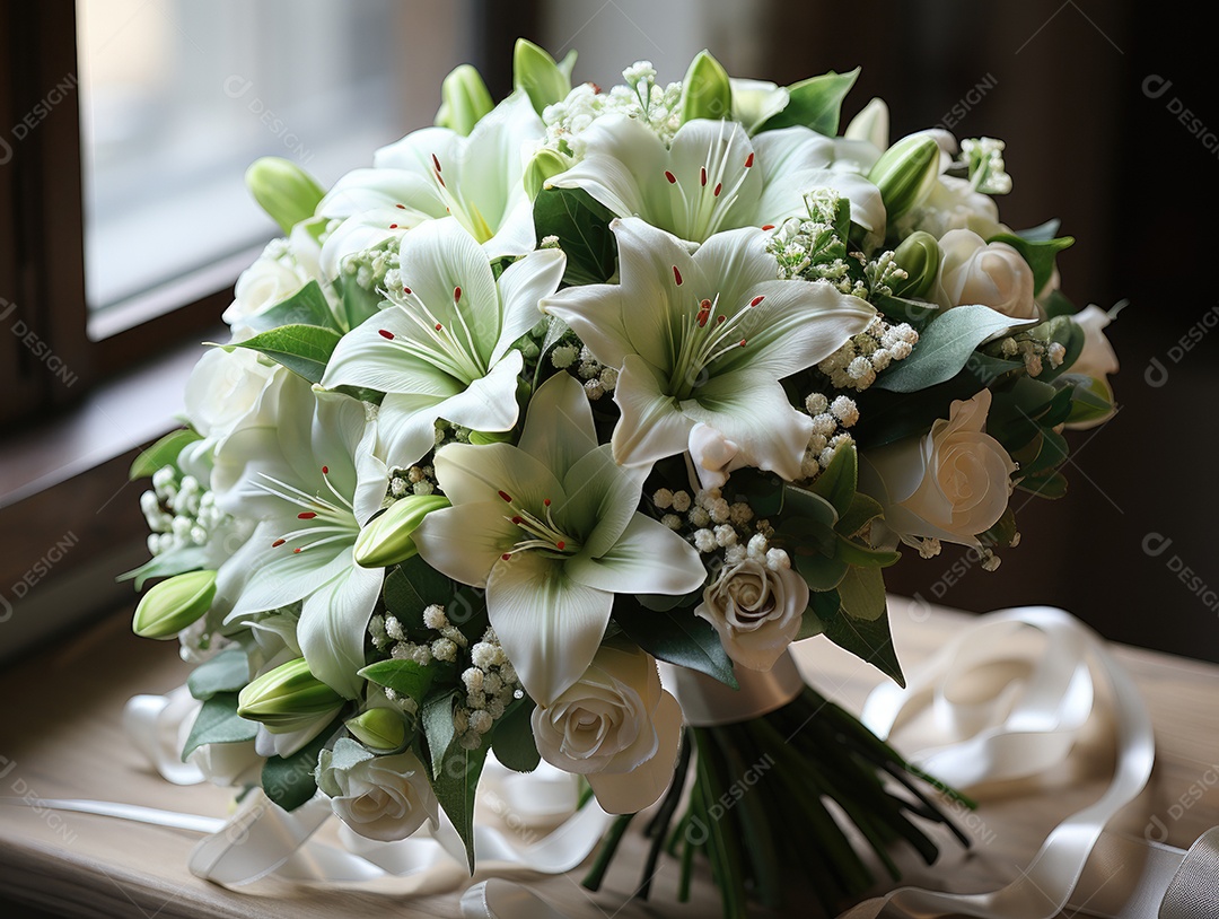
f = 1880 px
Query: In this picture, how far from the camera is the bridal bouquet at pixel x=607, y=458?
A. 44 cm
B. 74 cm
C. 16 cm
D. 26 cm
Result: B
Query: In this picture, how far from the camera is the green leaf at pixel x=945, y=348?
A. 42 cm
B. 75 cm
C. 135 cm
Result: B
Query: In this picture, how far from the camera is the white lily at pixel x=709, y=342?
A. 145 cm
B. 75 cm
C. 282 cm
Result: B
